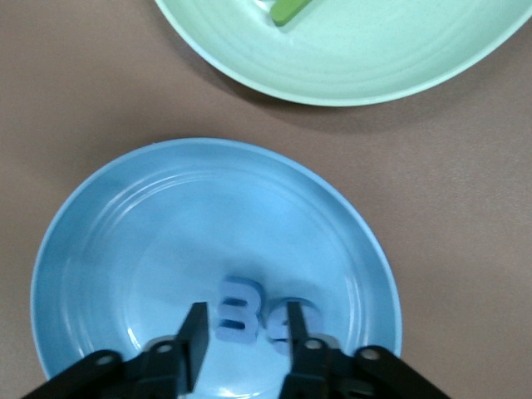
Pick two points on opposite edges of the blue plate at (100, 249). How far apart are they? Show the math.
Actual span ≈ 18.6 cm
Edge pixels: (34, 268), (390, 268)
Apparent span = 390 - 34 = 356 px
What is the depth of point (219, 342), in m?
0.20
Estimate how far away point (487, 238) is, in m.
0.18
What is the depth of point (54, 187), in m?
0.20
